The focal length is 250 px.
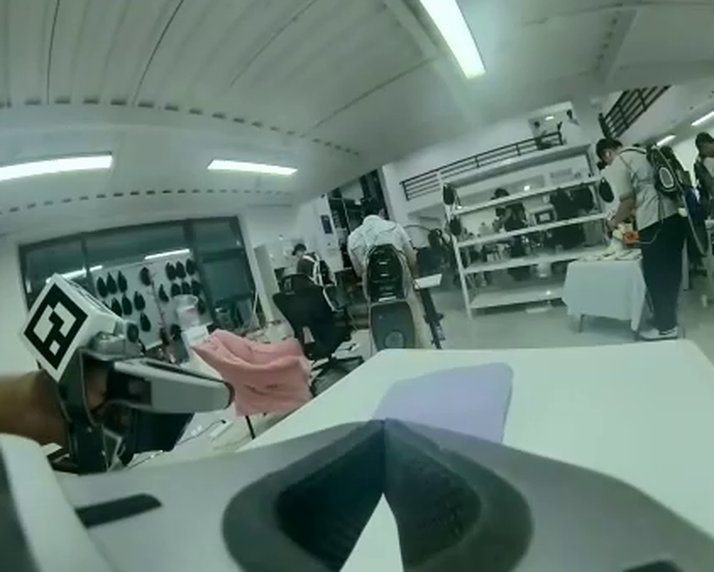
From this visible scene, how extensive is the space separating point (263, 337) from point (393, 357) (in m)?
3.602

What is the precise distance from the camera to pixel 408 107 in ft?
9.076

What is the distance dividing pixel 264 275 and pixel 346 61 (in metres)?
3.451

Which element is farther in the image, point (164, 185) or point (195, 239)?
point (195, 239)

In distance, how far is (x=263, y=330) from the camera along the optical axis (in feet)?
13.354

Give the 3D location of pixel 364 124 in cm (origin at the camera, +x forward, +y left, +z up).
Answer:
(302.7, -6.4, 210.4)

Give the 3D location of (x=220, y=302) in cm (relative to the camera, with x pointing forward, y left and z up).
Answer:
(416.8, 234.7, -25.9)

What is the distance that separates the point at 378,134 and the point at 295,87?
5.375 ft

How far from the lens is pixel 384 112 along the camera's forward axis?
9.262 ft

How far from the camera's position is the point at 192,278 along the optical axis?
3.875 metres

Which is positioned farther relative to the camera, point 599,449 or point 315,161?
point 315,161

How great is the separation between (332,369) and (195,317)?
221.7 cm

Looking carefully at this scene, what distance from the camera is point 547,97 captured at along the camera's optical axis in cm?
251.5

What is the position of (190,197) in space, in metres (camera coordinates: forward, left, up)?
(3.684, 2.691, 1.433)

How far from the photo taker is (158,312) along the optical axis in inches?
131.92

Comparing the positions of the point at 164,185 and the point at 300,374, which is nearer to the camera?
the point at 300,374

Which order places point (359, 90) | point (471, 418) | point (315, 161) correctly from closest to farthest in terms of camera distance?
point (471, 418) < point (359, 90) < point (315, 161)

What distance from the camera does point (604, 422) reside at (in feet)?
0.734

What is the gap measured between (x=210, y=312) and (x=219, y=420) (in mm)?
2314

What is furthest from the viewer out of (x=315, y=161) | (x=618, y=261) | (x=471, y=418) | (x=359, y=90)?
(x=315, y=161)

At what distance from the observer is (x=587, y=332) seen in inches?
68.82

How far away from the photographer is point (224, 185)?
3836mm

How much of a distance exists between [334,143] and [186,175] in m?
2.081
